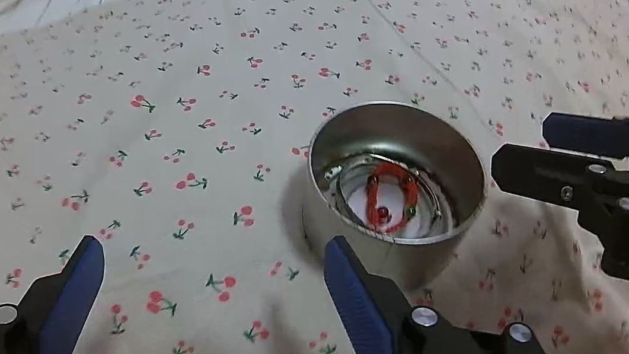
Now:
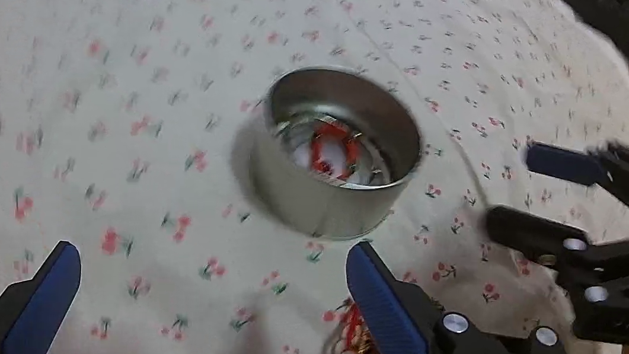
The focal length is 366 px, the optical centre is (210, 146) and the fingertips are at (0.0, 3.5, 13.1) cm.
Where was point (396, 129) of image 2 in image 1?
[457, 163]
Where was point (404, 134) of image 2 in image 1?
[466, 168]
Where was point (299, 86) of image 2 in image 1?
[352, 124]
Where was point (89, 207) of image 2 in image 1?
[134, 267]
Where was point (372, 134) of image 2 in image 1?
[432, 171]
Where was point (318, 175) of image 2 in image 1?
[373, 224]
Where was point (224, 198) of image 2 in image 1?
[273, 255]
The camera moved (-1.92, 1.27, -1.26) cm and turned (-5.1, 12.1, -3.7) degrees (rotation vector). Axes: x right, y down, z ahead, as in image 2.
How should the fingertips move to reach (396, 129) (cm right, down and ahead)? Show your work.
In image 1: (457, 163)
Lens distortion: too large to triangulate
Estimated depth ~ 21.8 cm
Right of the camera ~ 12.2 cm
Down from the camera ~ -1.1 cm
Offset = (right, down, depth) - fingertips = (12.2, -1.1, 21.8) - (0.0, 3.5, 13.1) = (12.2, -4.6, 8.7) cm
Would closing now pinch that exact spot? no
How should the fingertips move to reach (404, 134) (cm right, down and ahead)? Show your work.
In image 1: (466, 168)
Lens distortion: too large to triangulate
Estimated depth ~ 21.0 cm
Right of the camera ~ 12.4 cm
Down from the camera ~ -0.8 cm
Offset = (right, down, depth) - fingertips = (12.4, -0.8, 21.0) - (0.0, 3.5, 13.1) = (12.4, -4.3, 7.9) cm
Would closing now pinch that exact spot? no
